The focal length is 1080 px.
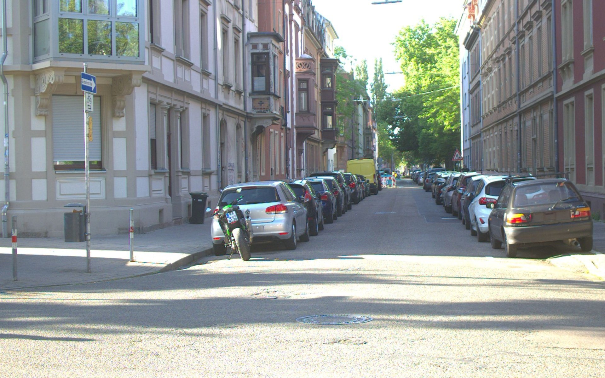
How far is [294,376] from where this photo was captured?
8128 mm

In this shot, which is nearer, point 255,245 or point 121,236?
point 255,245

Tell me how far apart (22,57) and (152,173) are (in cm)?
448

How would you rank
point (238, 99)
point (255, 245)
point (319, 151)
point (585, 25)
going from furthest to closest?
point (319, 151), point (238, 99), point (585, 25), point (255, 245)

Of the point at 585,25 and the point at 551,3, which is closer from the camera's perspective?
the point at 585,25

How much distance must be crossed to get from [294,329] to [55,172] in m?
15.7

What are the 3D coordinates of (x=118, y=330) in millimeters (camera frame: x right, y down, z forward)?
(-1841, 1462, 10898)

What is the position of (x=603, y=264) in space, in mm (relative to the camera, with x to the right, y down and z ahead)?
(5010, 1306, 17872)

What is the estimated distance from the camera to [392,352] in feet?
30.1

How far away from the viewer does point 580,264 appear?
18157 mm

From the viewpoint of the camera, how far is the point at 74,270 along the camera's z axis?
61.2 feet

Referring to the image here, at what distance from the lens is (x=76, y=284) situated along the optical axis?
16788 millimetres

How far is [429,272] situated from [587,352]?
8.31 meters

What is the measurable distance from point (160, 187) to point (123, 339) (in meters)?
18.1

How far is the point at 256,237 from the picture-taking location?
2030cm

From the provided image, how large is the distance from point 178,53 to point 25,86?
6438 millimetres

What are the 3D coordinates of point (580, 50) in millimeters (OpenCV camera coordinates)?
(9151, -4374, 35333)

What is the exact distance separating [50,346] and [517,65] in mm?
49345

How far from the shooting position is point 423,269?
712 inches

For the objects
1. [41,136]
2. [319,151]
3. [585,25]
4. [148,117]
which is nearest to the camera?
[41,136]

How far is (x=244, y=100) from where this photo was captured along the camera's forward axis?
4252 centimetres

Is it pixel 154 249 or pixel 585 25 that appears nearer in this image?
pixel 154 249

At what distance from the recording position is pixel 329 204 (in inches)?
1133
